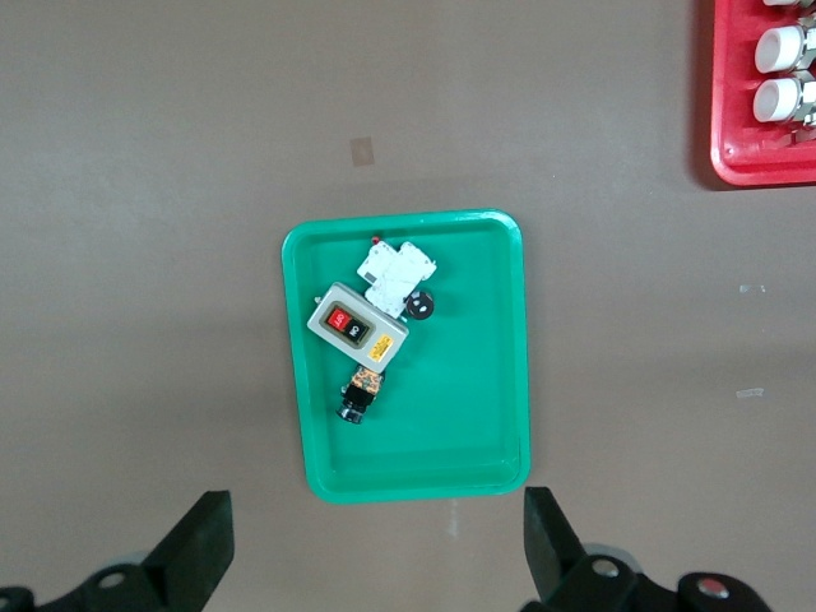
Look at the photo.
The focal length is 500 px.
Sideways, where's the green tray at [443, 432] compared to the fingertips? right 1.9 inches
Going 7 inches along the direction the fingers point: short of the green tray at [443, 432] still? yes
